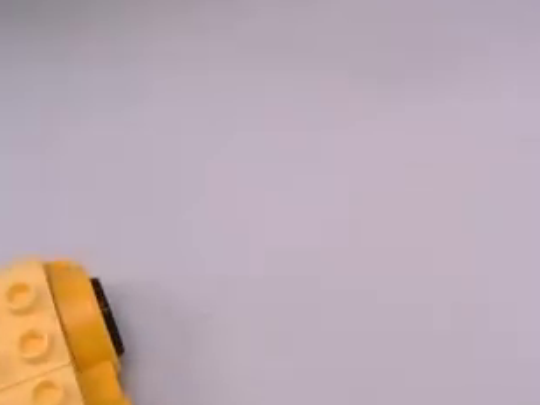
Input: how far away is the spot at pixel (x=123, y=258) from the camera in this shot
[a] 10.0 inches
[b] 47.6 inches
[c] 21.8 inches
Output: a
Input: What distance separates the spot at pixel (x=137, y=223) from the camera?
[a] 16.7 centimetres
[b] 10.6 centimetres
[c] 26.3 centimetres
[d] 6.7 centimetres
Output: c
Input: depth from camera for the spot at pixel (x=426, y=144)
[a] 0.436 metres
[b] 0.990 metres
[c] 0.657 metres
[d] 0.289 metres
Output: d
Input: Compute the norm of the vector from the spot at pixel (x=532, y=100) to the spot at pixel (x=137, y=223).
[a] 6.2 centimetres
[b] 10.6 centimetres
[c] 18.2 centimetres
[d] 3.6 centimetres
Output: c
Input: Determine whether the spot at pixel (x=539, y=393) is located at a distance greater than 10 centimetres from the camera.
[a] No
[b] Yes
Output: b
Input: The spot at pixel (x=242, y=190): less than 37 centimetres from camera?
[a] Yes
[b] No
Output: a
